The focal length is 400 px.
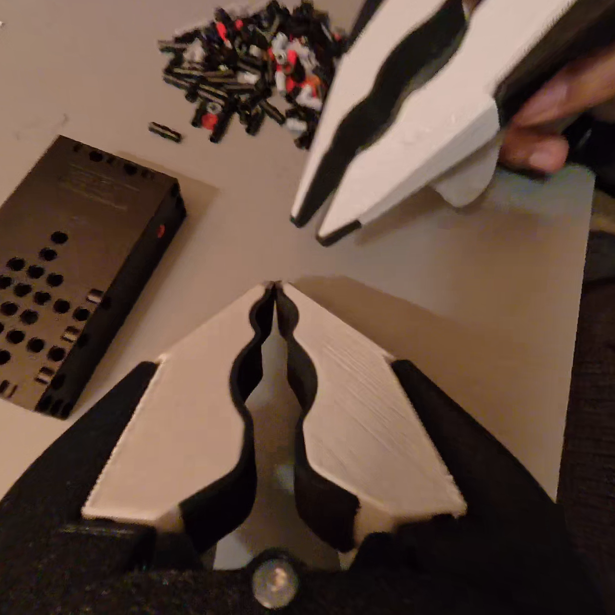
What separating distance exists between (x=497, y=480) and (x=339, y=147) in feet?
0.40

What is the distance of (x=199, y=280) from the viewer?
0.581ft

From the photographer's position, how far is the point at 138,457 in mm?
69

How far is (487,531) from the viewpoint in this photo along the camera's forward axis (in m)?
0.06

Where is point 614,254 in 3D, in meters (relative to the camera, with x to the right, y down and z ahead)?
(0.220, -0.037, 0.311)

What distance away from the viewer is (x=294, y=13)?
246mm

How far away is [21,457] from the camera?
138 mm

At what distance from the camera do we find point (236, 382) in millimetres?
89

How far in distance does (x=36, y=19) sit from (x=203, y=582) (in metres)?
0.30

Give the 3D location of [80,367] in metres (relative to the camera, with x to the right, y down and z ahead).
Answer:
(-0.086, 0.023, 0.143)

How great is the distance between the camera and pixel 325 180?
15.4 cm

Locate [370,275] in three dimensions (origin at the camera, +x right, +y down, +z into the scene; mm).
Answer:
(28, -15, 191)

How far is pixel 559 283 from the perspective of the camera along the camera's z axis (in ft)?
0.67

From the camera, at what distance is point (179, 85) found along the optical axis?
218 millimetres
